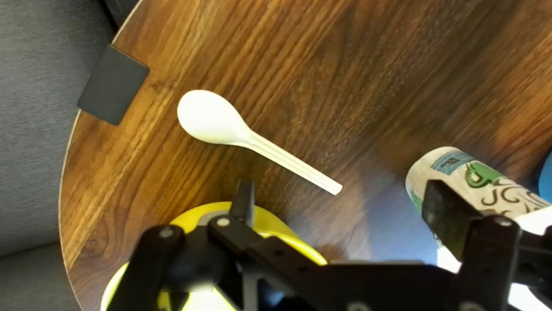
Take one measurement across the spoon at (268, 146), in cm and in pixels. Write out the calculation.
Actual size ≈ 13.9 cm
Edges: (179, 102), (332, 179)
Size in the image = sqrt((332 - 179)^2 + (179 - 102)^2) = 171 px
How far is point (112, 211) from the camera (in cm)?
25.9
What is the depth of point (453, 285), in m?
0.076
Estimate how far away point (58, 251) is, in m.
1.042
